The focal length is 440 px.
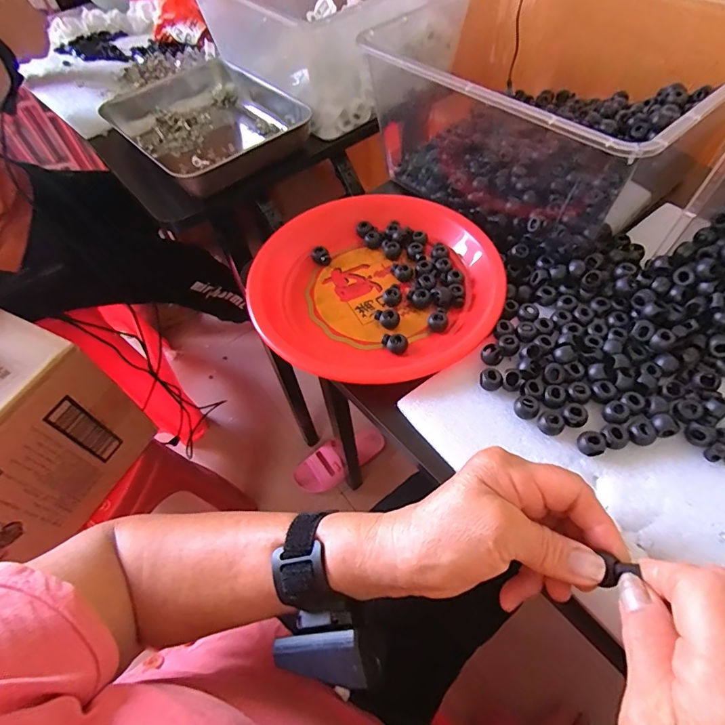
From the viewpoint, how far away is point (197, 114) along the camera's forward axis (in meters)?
0.639

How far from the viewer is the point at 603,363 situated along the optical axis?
0.333 metres

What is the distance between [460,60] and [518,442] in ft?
2.946

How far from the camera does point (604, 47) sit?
71.8cm

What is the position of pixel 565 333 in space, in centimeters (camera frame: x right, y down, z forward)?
(16.5, -2.3, 35.6)

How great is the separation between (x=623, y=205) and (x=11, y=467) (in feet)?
2.355

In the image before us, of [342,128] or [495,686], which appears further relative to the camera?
[495,686]

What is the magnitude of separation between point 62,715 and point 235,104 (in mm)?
736

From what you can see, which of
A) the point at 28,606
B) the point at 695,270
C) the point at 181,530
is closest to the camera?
the point at 28,606

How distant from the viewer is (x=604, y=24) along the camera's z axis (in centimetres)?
70.5

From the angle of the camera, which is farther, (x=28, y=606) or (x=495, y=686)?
(x=495, y=686)

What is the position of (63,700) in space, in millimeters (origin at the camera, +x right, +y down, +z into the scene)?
(-142, 160, 207)

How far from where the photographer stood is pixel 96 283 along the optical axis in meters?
0.814

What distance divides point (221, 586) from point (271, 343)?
0.595 ft

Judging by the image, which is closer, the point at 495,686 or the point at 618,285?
the point at 618,285

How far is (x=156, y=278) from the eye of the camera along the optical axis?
35.05 inches

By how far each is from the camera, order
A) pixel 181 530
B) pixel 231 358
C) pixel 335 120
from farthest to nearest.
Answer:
pixel 231 358 > pixel 335 120 > pixel 181 530

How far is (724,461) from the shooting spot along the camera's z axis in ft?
0.974

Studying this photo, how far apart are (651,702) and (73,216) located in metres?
0.961

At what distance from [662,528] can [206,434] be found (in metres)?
1.070

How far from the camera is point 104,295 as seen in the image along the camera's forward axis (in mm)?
835

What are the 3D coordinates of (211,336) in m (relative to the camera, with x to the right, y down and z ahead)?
(-0.472, -0.081, 1.360)

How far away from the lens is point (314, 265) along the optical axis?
446 mm
